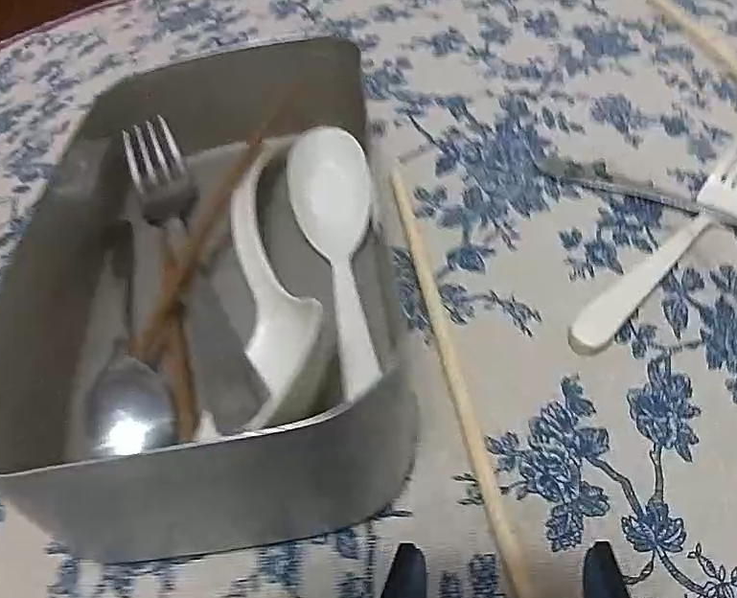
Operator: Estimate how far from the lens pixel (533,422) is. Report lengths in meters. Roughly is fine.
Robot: 0.17
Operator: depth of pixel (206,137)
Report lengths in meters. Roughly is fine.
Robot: 0.29
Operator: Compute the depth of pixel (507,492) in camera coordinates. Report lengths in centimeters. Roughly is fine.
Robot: 15
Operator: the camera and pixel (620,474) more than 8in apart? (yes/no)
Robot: no
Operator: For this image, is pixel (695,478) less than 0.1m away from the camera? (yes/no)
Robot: no
